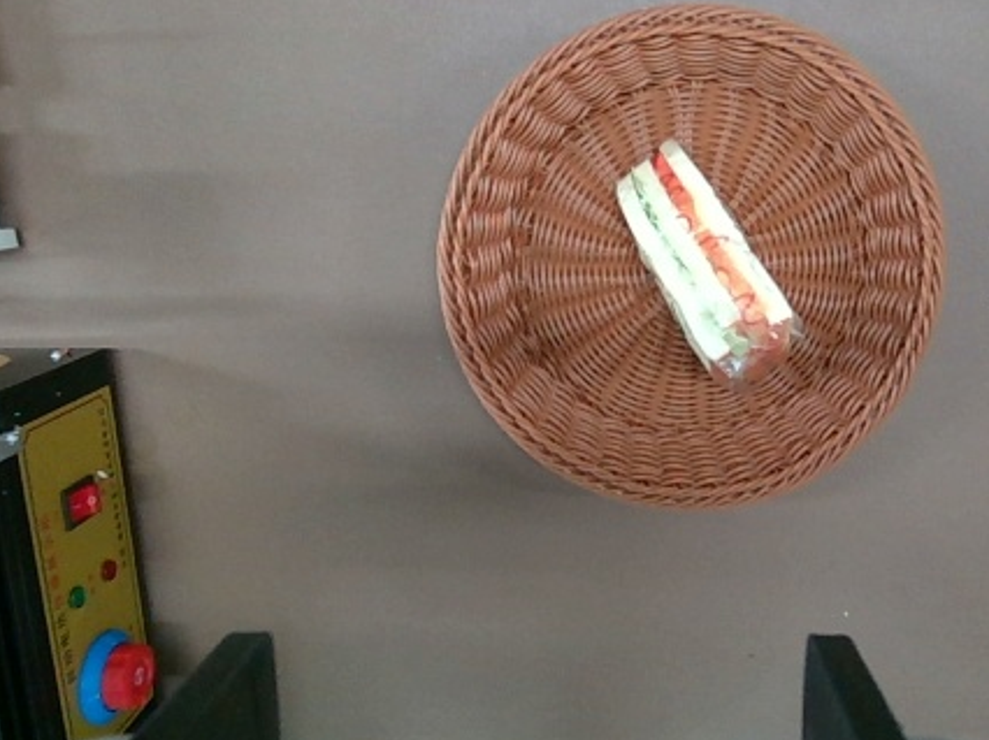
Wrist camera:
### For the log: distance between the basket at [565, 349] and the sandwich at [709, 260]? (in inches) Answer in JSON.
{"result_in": 5.5}

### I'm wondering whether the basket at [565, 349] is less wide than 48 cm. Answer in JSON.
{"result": true}

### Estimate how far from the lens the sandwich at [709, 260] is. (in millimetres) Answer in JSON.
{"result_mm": 474}

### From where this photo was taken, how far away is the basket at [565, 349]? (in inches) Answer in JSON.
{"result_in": 22.7}

